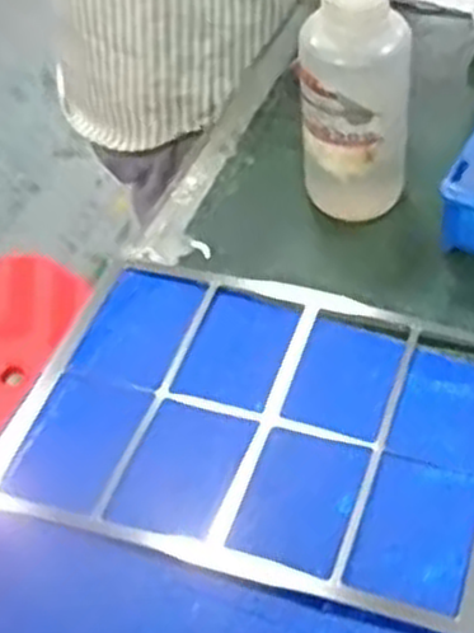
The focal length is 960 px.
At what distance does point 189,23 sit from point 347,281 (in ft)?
1.114

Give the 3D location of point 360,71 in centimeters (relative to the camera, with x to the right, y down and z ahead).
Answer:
(7.6, -15.1, 58.8)

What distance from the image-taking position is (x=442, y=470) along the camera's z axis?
54.3 centimetres

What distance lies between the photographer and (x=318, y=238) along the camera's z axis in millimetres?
672

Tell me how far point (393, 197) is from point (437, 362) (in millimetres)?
137

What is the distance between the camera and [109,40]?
90.0 centimetres

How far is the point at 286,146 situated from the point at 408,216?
110 millimetres

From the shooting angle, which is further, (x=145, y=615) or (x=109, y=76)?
(x=109, y=76)

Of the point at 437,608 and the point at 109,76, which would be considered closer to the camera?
the point at 437,608

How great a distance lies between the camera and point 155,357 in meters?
0.610

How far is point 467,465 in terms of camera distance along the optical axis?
54.4 cm

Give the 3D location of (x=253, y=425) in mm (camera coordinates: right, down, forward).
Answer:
(11, 64, 571)

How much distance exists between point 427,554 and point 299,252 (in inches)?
9.56

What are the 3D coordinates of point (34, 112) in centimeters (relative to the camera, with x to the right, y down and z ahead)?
(-42.1, -43.2, 210.9)

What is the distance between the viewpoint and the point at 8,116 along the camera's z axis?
2.118 metres

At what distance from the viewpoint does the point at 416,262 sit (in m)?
0.649

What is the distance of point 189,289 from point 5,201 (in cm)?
134.1

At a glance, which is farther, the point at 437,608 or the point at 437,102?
the point at 437,102

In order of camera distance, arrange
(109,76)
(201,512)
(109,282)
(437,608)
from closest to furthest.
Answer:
(437,608) < (201,512) < (109,282) < (109,76)

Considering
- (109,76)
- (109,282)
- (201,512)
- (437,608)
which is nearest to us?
(437,608)

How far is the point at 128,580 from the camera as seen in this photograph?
1.726ft

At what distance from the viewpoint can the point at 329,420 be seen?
56.8 cm

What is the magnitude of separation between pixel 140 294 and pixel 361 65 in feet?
0.684
